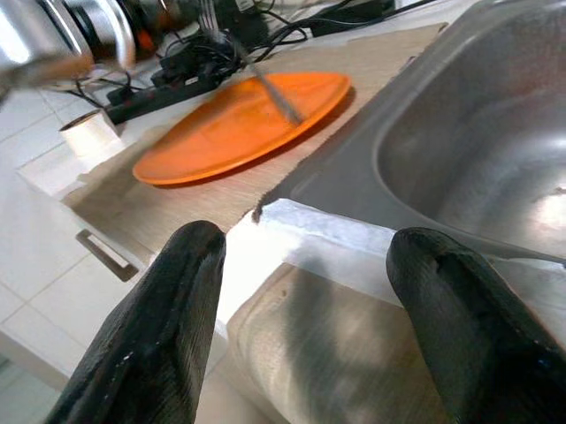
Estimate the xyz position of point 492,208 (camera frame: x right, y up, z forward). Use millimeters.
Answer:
(236, -3, 396)

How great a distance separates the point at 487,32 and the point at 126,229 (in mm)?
403

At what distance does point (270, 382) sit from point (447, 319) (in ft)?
0.277

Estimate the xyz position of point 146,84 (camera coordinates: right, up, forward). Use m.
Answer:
(-0.318, 0.284, 0.819)

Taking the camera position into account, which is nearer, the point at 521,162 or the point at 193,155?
the point at 193,155

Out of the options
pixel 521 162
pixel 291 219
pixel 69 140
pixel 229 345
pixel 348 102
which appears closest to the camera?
pixel 229 345

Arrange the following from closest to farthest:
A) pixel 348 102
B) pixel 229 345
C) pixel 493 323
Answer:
pixel 493 323 → pixel 229 345 → pixel 348 102

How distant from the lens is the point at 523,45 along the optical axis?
370mm

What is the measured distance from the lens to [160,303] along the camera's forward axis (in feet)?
0.211

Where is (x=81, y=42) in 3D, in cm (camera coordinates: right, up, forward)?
(-15.3, 12.4, 26.7)

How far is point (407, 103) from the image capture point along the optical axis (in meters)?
0.307

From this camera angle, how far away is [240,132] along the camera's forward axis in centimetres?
36.0

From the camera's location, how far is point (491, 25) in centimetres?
37.1

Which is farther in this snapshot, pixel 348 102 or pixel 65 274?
pixel 65 274

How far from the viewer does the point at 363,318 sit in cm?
13.9

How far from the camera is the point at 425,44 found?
0.389 meters

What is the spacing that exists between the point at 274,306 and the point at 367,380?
0.056 meters

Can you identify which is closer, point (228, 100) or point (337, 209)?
point (337, 209)

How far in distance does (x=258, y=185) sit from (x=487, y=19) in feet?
1.070

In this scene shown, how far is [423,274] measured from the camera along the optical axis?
0.275ft

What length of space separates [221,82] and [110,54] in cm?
34.3

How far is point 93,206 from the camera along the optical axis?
1.184 feet

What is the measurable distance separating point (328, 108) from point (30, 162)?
672 mm
